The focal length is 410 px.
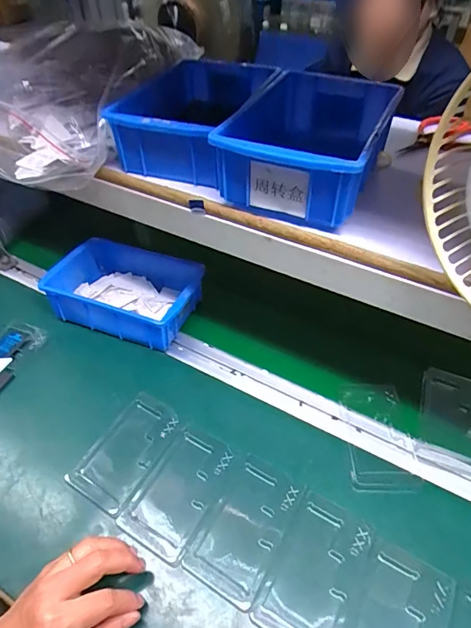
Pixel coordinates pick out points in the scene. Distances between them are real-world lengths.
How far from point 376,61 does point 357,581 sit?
38.60 inches

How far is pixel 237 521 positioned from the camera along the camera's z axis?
41.6cm

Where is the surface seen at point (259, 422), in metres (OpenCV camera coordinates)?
(0.028, 0.129, 0.496)

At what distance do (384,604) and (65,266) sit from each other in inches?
22.45

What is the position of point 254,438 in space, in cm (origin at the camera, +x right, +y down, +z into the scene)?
(2.2, 14.3, 47.9)

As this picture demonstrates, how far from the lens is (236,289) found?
83.1 cm

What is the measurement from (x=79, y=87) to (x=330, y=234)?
0.33 m

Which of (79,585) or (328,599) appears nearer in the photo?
(79,585)

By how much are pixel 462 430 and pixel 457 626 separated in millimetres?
201

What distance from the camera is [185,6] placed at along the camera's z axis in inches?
36.44

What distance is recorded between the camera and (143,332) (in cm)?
55.2

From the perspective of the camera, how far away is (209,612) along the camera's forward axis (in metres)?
0.37

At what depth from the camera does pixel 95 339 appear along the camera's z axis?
23.11 inches

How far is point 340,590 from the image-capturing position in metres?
0.38

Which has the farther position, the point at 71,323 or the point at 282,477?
the point at 71,323

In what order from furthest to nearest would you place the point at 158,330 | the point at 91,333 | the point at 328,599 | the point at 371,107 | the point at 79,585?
the point at 91,333, the point at 158,330, the point at 371,107, the point at 328,599, the point at 79,585

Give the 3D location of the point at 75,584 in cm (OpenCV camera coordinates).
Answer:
(-12.8, 21.7, 33.3)

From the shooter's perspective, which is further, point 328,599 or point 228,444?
point 228,444

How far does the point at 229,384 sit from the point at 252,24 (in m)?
1.04

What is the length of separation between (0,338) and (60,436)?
0.600ft

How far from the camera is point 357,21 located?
0.88 meters

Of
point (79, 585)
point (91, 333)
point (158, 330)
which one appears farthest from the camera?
point (91, 333)

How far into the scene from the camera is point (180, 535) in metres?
0.41
